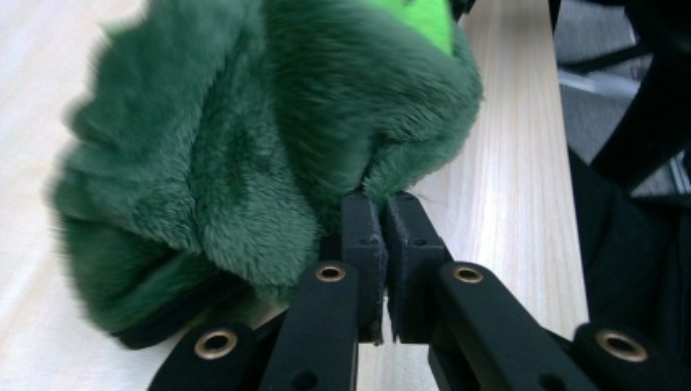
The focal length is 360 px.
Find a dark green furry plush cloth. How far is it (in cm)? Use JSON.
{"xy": [272, 105], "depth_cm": 9.5}
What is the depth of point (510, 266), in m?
0.161
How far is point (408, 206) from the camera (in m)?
0.095
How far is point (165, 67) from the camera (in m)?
0.089
